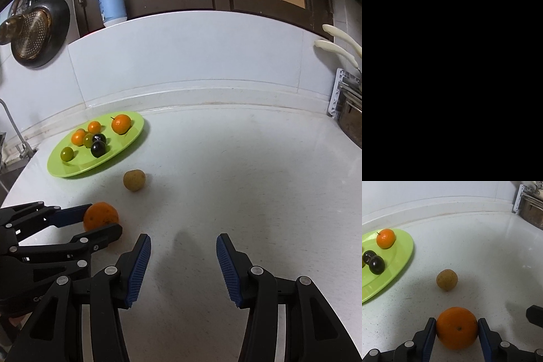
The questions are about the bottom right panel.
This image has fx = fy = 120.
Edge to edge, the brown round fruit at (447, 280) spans 2.7 cm.
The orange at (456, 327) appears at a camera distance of 10.0 cm.
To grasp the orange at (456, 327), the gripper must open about 3.7 cm.
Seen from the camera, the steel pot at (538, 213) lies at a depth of 36.0 cm.
